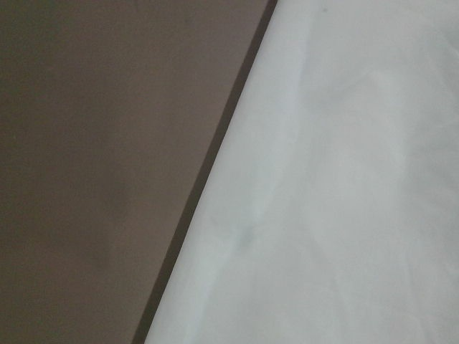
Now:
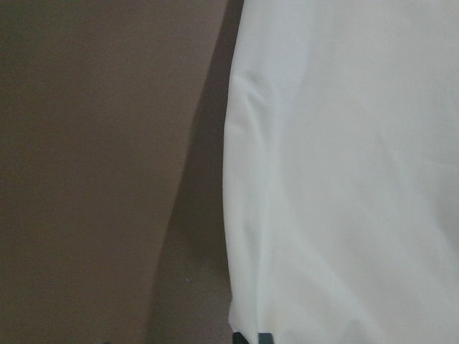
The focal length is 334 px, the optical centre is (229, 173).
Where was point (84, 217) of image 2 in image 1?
out of view
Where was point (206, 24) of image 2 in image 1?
[171, 188]
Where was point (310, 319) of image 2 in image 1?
out of view
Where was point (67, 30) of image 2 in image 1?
[18, 189]
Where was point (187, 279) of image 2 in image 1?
out of view
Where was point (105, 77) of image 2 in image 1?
[55, 241]
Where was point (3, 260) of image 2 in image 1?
out of view
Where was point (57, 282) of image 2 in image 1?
out of view
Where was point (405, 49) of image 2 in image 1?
[363, 219]
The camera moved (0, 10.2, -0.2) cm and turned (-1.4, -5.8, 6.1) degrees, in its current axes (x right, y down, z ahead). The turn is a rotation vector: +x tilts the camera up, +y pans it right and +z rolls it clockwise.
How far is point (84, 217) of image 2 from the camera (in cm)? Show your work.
In image 1: out of view, so can't triangulate
Depth ~ 19.9 cm
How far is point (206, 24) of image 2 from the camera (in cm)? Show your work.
In image 1: (171, 188)
Lens distortion: small
Corrected for the turn = (171, 188) rotated by (1.4, 5.8, -6.1) degrees = (207, 184)
Shift in y = 184 - 24 = 160 px
Pixels from centre = 184 - 173 = 11 px
Depth = (focal length * move down - pixels from centre * move ahead) / shift = (334 * 10.2 - 11 * (-0.2)) / 160 = (3406.8 - (-2.2)) / 160 = 3409 / 160 = 21.3 cm
